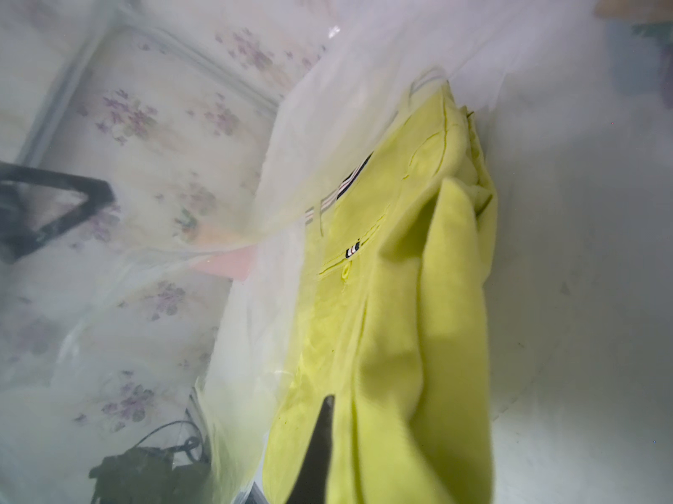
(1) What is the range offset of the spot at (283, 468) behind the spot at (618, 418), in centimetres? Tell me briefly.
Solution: I'd say 14.2 cm.
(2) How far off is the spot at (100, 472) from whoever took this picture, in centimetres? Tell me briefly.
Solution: Its depth is about 34.3 cm.
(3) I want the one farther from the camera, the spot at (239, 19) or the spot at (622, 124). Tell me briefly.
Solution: The spot at (239, 19), I'd say.
